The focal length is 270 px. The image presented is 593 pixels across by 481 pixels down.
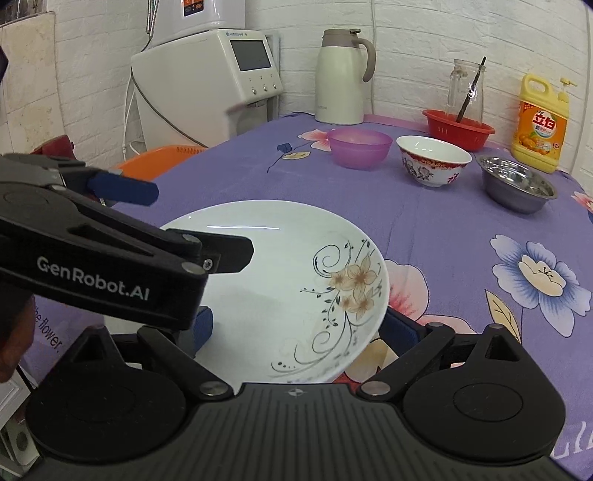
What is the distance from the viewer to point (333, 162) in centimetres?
41.2

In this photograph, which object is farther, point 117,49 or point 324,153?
point 117,49

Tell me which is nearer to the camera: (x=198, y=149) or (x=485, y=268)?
(x=485, y=268)

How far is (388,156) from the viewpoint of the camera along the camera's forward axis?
0.445m

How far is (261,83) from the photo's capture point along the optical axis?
65.9 cm

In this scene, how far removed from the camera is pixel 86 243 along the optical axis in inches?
2.02

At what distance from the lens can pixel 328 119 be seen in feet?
2.113

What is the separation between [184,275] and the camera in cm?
6.4

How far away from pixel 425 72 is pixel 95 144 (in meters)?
1.044

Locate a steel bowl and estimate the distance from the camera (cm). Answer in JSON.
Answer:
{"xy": [517, 188], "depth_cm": 26.0}

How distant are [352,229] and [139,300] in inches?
5.24

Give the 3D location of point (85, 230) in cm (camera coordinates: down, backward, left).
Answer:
(-0.3, -5.9, 5.7)

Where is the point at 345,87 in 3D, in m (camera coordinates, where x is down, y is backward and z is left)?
(-0.369, -0.586, -0.116)

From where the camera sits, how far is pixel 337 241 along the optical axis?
17.3 centimetres

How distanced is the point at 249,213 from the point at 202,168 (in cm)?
26.2

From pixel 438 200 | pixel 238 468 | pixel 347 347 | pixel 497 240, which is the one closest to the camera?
pixel 238 468

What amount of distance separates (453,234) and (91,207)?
29.7 centimetres

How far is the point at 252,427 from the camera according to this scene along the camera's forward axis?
0.143ft

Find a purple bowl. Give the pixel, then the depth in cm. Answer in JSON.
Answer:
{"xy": [360, 147], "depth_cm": 35.9}
